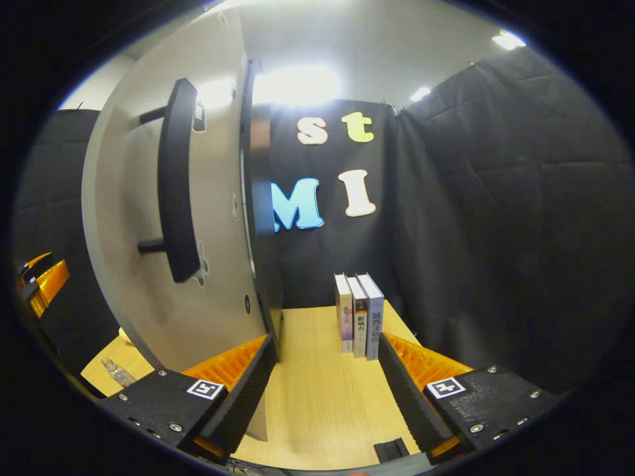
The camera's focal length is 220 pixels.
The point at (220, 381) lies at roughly 7 cm from the camera.
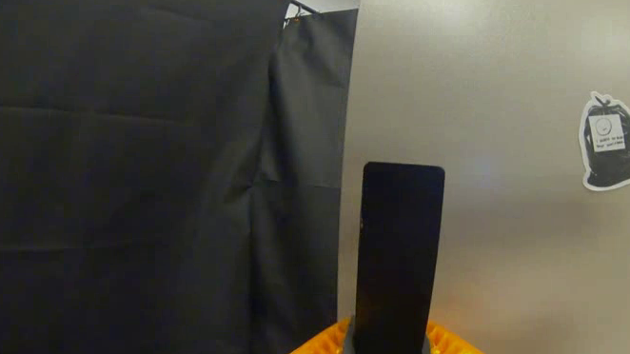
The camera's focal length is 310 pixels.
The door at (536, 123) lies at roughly 11 cm from the camera.
